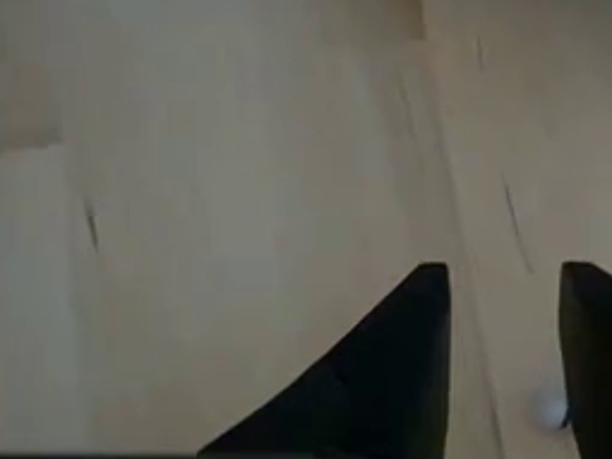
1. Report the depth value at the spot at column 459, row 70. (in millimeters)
About 202 mm
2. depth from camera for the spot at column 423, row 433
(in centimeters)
About 7.5 cm
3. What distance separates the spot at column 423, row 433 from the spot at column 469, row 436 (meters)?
About 0.117 m
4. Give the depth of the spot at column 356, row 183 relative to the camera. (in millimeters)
About 195 mm
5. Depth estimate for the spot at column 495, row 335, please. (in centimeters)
About 18.9 cm
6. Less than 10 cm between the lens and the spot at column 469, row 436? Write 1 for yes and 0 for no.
0
